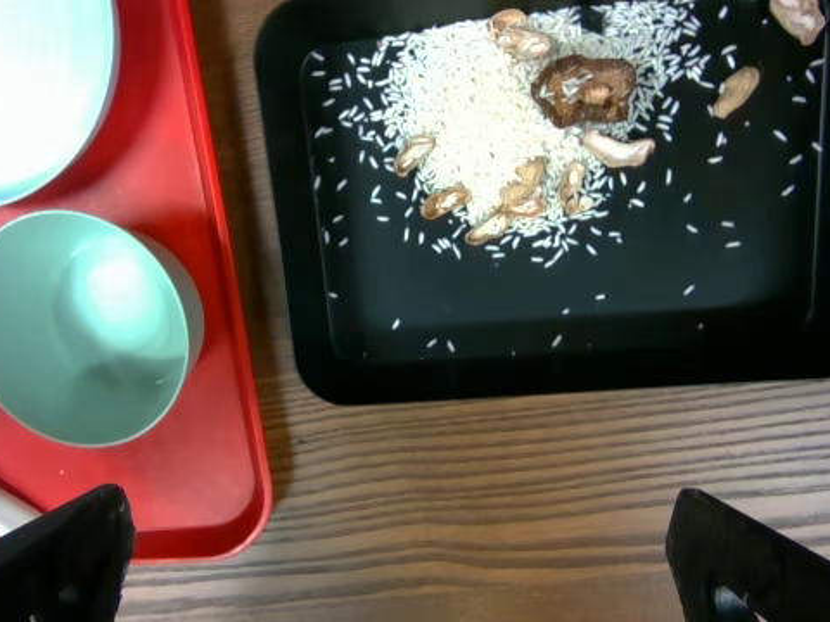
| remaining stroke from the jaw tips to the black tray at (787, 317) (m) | 0.182 |
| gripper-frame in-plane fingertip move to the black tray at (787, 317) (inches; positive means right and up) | [7.6, -1.9] |
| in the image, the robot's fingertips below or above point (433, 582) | above |
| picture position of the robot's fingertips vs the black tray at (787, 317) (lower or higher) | lower |
